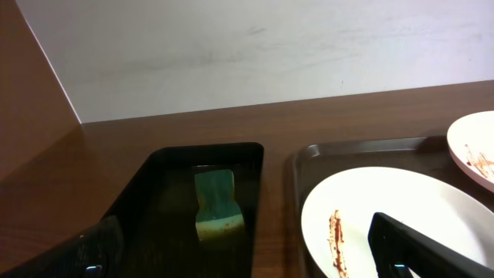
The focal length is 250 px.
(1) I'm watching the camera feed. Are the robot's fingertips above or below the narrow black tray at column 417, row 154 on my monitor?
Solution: The robot's fingertips appear below the narrow black tray at column 417, row 154 in the photo.
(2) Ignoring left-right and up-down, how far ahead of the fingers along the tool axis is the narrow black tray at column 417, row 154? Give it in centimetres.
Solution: Close to 25.1 cm.
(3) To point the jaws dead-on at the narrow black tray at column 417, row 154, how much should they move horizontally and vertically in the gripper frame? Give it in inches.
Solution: It's 9.9 in right and 4.4 in down.
